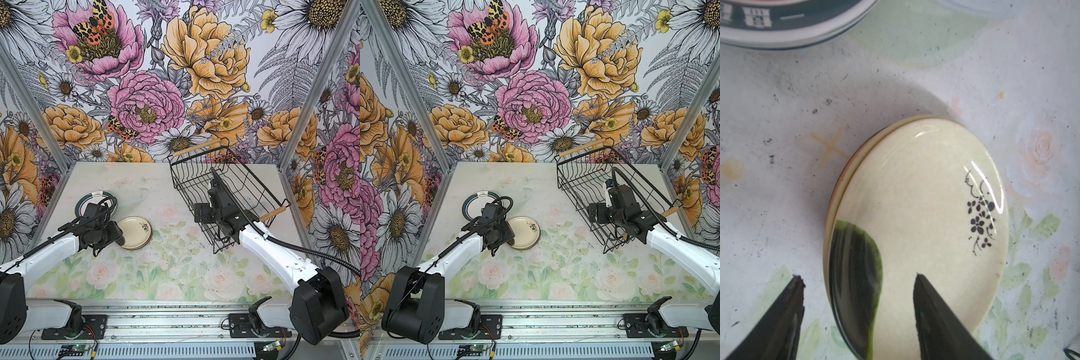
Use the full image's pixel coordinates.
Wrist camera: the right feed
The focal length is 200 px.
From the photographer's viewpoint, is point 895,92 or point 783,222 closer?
point 783,222

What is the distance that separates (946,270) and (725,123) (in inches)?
7.30

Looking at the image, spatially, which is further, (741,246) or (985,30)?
(985,30)

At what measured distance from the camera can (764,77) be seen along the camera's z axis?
109mm

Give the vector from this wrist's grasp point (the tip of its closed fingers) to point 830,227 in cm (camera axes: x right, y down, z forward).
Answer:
(-1.7, -2.4, 1.0)

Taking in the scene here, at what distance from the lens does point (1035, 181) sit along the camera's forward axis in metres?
0.267

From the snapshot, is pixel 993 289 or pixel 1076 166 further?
pixel 1076 166

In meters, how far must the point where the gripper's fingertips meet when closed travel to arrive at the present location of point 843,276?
0.019

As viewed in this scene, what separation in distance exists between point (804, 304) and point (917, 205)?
108mm

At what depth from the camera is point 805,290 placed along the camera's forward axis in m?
0.139

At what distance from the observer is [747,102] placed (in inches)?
4.18

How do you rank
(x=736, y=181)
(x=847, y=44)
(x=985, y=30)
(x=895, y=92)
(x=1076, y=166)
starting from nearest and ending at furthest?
1. (x=736, y=181)
2. (x=847, y=44)
3. (x=895, y=92)
4. (x=985, y=30)
5. (x=1076, y=166)

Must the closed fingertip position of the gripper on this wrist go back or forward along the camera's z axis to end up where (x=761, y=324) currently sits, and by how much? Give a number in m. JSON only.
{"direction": "back", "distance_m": 0.033}

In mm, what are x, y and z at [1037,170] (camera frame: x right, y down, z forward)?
(151, -10, 267)

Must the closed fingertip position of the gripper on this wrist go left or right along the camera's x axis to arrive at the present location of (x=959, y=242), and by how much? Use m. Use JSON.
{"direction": "right", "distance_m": 0.066}

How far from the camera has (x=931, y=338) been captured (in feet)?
0.279

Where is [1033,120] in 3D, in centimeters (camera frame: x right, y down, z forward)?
(14.0, -6.1, 25.2)

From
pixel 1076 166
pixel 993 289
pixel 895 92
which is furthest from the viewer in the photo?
pixel 1076 166

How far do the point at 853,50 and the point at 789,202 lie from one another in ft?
0.360

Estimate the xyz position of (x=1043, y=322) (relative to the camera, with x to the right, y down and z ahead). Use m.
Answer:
(0.179, 0.173, 0.312)

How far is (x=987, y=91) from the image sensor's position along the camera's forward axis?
21.2 cm

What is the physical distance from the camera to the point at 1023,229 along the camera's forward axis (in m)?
0.267

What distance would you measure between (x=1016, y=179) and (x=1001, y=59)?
0.116 m

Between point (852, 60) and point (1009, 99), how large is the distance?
0.169 meters

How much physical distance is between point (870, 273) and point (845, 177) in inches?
2.51

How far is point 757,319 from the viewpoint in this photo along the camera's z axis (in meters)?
0.124

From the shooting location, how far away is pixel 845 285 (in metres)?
0.110
